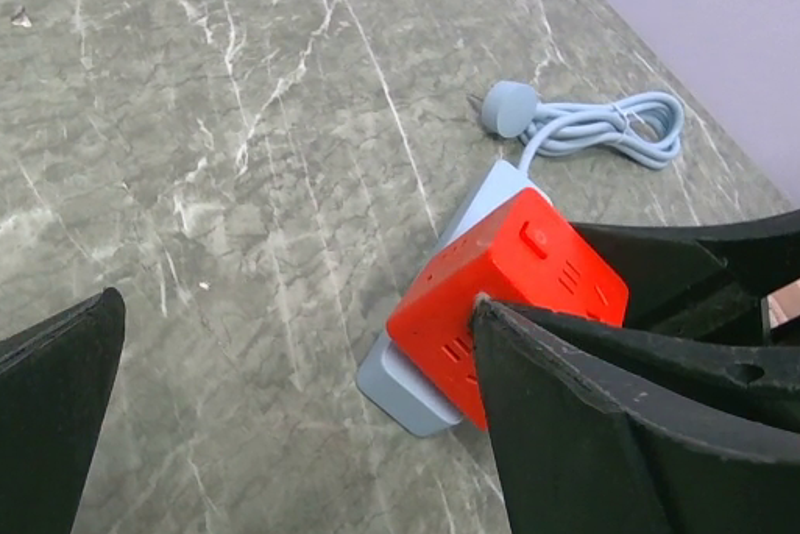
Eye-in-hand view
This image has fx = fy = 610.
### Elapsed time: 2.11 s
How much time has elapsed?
The elapsed time is 2.11 s.

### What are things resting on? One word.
Marble

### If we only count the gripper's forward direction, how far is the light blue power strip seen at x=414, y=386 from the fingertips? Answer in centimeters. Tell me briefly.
Roughly 3.1 cm.

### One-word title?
Gripper

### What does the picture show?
Black gripper fingers are next to a red box-like object resting on a light blue power strip with a coiled cord, on a grey marbled surface.

